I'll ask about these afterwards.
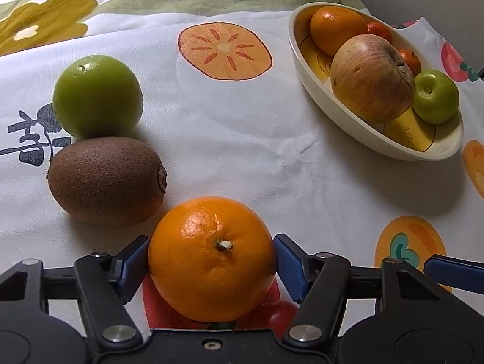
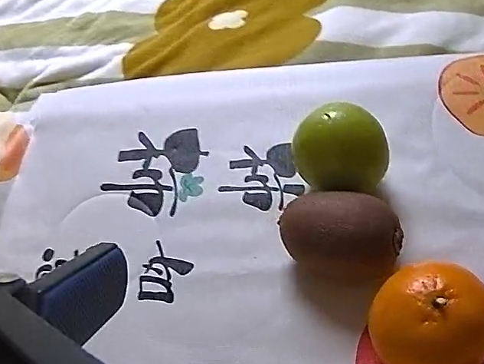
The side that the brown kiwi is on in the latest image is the right.
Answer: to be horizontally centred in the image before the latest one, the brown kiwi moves right.
